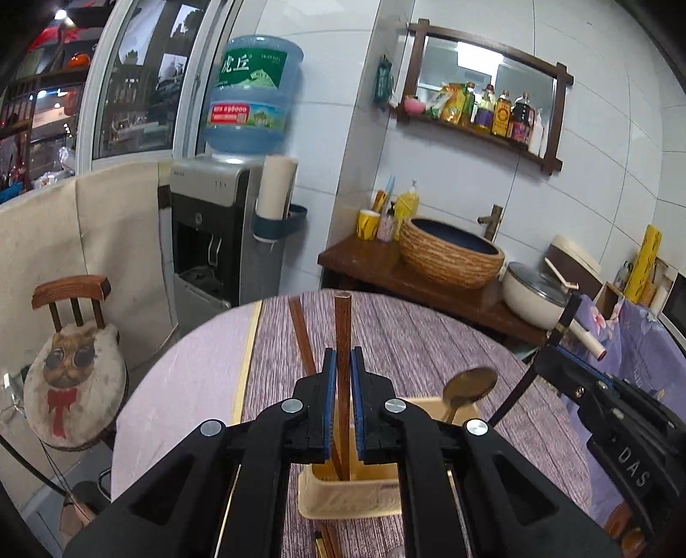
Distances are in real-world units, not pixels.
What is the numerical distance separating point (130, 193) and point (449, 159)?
1.182 meters

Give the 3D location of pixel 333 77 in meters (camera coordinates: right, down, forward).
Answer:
(-0.032, -0.660, 0.630)

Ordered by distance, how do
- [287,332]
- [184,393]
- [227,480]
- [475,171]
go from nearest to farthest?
1. [227,480]
2. [184,393]
3. [287,332]
4. [475,171]

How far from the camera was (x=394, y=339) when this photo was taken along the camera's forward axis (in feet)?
1.665

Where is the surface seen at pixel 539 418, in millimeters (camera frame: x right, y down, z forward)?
(374, 249, 354)

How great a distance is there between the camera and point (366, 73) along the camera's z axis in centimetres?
62.0

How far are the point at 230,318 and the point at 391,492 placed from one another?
0.402 m

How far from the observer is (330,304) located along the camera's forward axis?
57.0 cm

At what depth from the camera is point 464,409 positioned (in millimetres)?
189

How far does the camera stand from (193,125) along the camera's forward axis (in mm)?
682

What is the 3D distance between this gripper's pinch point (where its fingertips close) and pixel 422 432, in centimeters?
7.1

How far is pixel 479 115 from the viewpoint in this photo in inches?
29.73

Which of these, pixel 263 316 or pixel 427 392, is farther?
pixel 263 316

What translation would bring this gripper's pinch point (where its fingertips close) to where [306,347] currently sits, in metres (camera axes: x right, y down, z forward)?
(-0.023, 0.002, 0.031)

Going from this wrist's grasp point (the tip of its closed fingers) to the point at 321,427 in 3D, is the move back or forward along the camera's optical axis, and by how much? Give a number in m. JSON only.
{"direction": "back", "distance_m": 0.059}

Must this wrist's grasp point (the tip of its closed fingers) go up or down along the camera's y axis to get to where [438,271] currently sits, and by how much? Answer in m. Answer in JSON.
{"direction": "up", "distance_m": 0.086}

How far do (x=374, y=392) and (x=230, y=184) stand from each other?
0.650 meters

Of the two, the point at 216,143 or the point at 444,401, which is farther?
the point at 216,143

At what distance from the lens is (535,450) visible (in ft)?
0.952

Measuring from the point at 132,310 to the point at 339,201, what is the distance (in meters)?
0.812

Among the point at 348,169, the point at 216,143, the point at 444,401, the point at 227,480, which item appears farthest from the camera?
the point at 348,169

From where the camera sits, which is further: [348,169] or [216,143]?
[348,169]

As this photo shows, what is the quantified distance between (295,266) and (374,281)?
32.4 cm

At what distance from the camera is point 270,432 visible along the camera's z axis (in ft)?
0.212

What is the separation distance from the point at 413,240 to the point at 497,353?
419 mm

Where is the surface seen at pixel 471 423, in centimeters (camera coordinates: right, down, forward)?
(3.8, 4.0, 6.4)

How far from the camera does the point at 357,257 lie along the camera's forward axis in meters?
0.854
